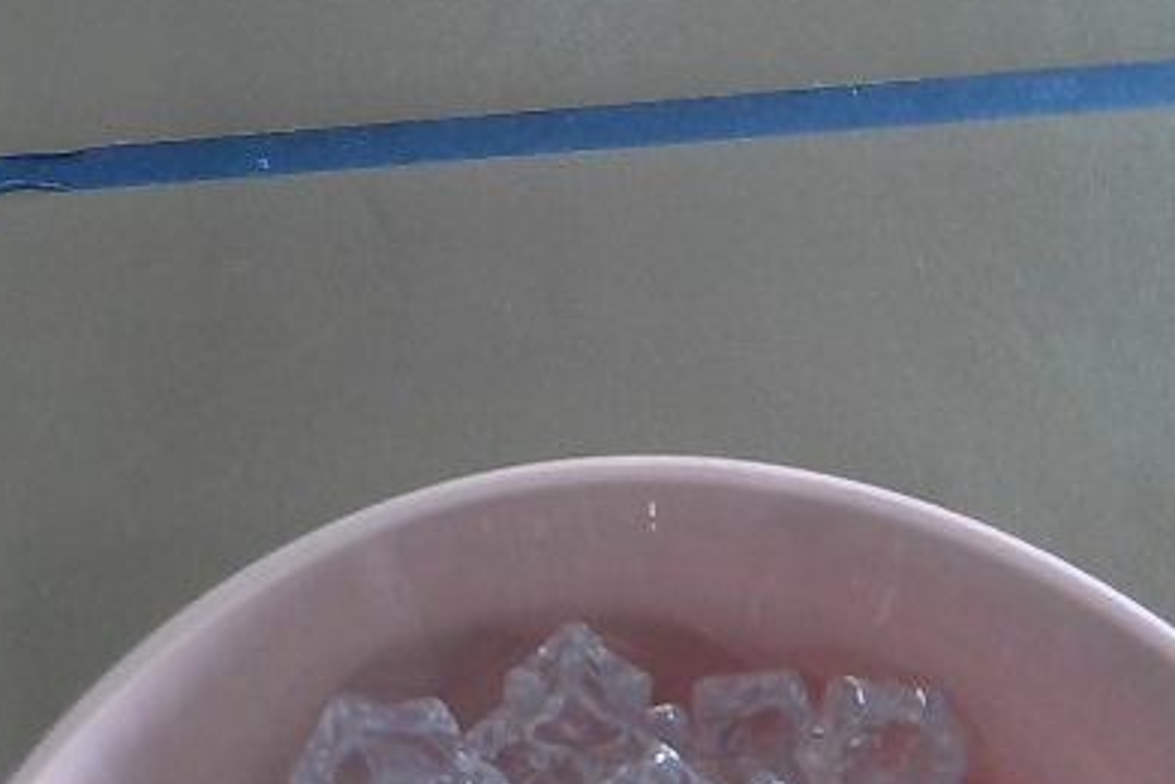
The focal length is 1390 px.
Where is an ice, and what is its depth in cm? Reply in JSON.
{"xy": [746, 713], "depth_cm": 22.6}
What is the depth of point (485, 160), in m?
0.303
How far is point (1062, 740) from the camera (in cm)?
19.8
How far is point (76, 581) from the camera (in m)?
0.285
